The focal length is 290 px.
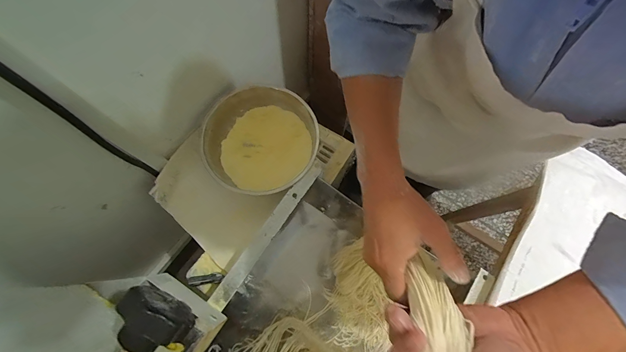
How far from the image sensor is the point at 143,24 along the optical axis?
14.44 inches

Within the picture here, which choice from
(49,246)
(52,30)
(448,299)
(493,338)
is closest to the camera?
(493,338)

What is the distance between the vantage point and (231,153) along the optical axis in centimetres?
68.0

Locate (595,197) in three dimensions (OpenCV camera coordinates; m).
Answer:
(0.583, 0.043, 0.600)

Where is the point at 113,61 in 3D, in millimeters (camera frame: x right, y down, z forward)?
(-266, -153, 388)

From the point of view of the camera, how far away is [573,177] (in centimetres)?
60.0

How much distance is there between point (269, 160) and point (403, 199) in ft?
1.563

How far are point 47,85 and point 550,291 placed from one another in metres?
0.603

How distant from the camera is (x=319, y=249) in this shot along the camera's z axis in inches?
24.31

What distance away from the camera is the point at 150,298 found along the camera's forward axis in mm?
233

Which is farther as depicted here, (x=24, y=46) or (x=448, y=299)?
(x=24, y=46)

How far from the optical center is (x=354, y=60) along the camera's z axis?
31.9 cm

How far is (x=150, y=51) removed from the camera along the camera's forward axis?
42.3 centimetres

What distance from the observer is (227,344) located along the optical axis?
558 mm

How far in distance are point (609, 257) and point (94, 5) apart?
1.710 feet

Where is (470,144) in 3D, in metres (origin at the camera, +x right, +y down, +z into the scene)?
(0.333, -0.067, 0.616)

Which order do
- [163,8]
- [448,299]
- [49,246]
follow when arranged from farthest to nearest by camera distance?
[49,246] → [163,8] → [448,299]

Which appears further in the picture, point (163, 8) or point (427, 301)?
point (163, 8)

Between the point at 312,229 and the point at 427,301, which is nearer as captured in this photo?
the point at 427,301

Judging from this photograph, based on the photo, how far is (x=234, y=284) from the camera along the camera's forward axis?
538 mm

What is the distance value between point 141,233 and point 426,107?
0.779 m

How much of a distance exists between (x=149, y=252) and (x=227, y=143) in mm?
437

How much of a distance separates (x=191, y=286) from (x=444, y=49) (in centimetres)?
63.0
